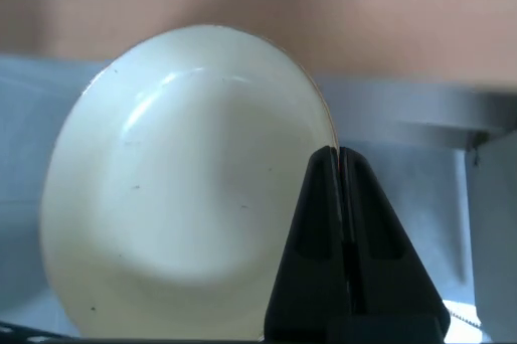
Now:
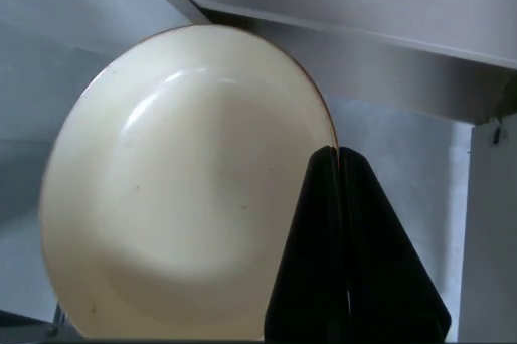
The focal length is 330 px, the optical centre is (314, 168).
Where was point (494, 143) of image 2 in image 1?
[475, 165]
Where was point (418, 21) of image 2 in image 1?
[408, 115]
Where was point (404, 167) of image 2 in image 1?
[423, 187]
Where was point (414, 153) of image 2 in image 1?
[429, 176]
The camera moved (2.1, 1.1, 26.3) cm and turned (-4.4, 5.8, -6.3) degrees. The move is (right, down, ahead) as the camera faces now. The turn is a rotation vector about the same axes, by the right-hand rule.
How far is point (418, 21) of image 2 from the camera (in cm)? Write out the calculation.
Match in image 1: (408, 115)
Lens distortion: small
Without the rotation = (408, 115) rotated by (4.4, -5.8, 6.3) degrees = (380, 99)
Disparity in y = 99 - 21 = 78 px
Pixels from centre = 99 - 168 = -69 px
Depth = (focal length * move down - pixels from centre * move ahead) / disparity = (330 * 1.1 - (-69) * 26.3) / 78 = (363 - (-1814.7)) / 78 = 2177.7 / 78 = 27.9 cm
